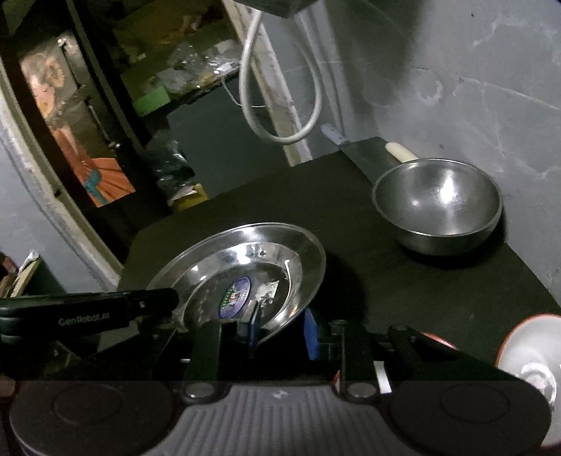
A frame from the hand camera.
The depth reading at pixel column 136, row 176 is 1.44m.
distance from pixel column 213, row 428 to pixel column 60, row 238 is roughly 0.99m
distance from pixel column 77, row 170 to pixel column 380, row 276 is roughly 1.89m
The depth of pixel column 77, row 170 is 1.41m.
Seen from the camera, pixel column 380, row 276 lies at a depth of 0.23m.
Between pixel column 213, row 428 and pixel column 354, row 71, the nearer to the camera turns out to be pixel column 213, row 428.
